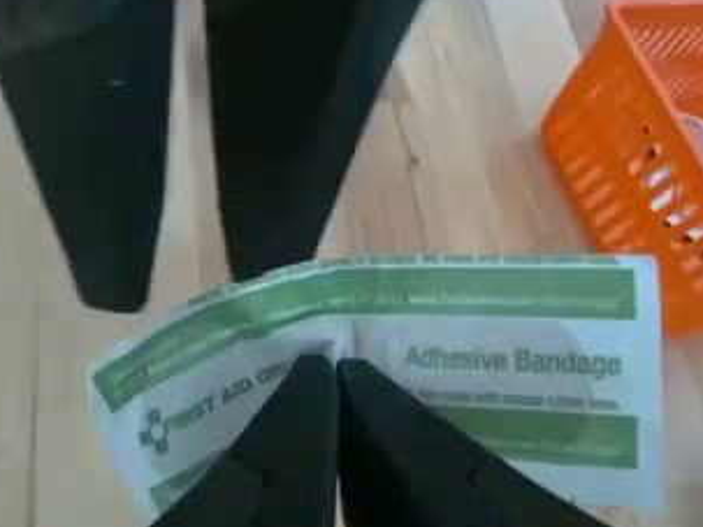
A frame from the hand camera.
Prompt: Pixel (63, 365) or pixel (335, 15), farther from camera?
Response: pixel (63, 365)

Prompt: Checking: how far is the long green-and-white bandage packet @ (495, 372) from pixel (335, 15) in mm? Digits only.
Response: 56

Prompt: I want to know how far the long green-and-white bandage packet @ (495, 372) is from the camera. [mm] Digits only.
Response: 104

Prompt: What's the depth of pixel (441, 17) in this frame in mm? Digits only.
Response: 300

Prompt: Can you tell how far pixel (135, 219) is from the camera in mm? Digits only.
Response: 94

